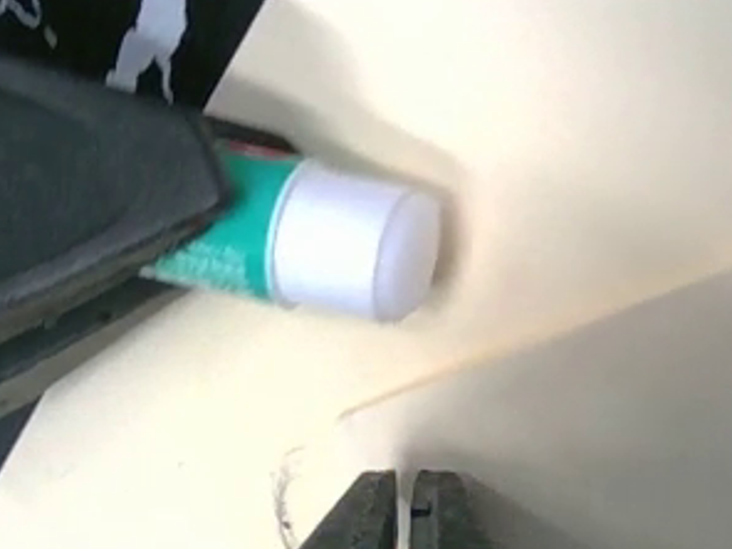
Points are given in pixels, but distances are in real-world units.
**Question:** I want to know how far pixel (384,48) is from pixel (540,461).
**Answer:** The distance is about 0.060 m.

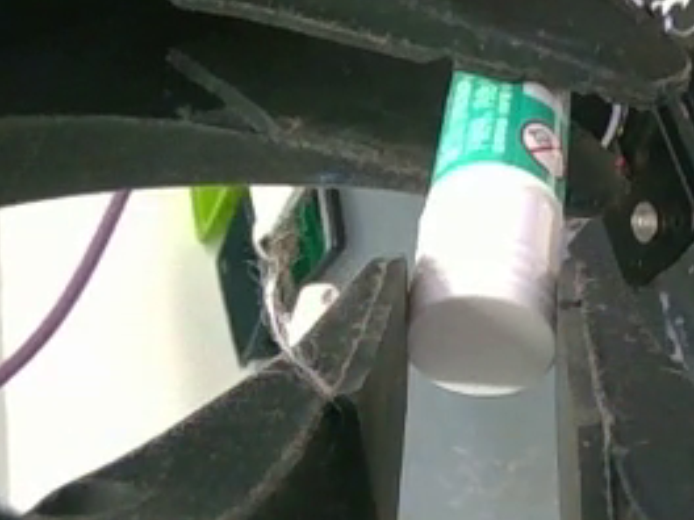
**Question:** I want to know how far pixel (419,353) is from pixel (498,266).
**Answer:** The distance is about 0.015 m.

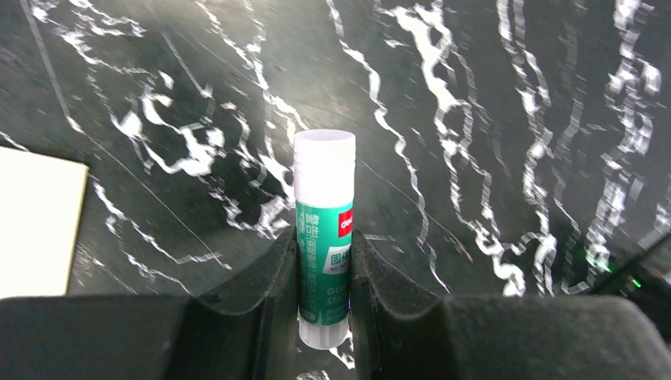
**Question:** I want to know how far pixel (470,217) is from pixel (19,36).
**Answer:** The distance is about 0.252 m.

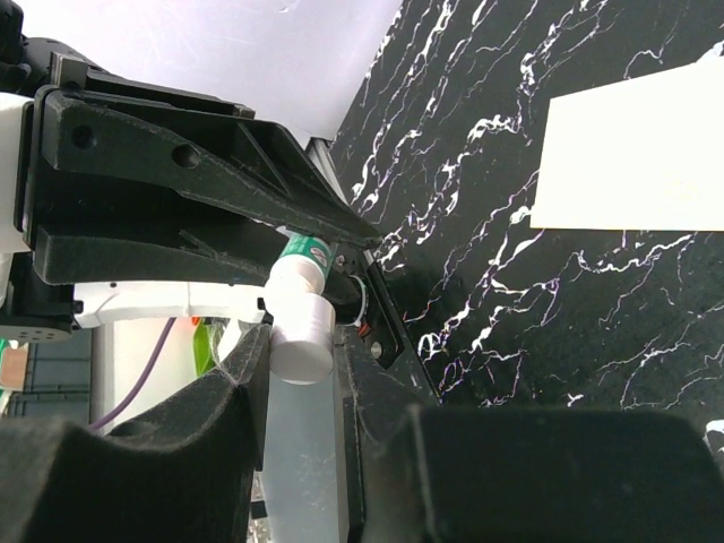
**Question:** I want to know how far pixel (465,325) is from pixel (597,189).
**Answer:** The distance is about 0.172 m.

